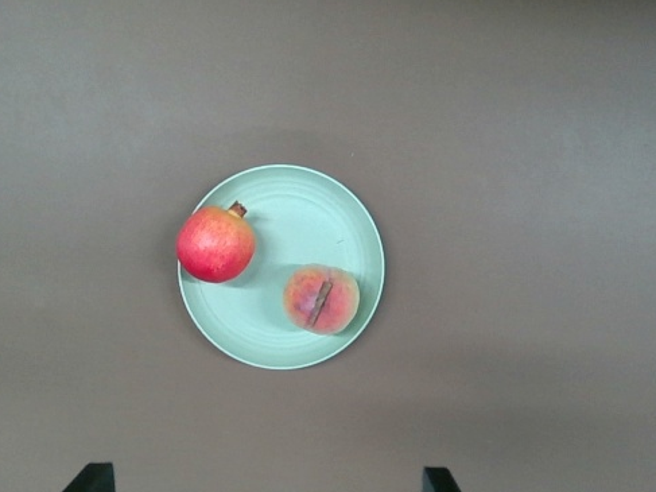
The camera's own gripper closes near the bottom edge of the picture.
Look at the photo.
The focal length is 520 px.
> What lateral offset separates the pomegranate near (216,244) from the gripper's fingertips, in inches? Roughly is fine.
left 3
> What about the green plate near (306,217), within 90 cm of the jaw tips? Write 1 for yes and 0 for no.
1
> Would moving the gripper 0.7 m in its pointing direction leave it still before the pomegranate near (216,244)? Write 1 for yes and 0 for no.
0
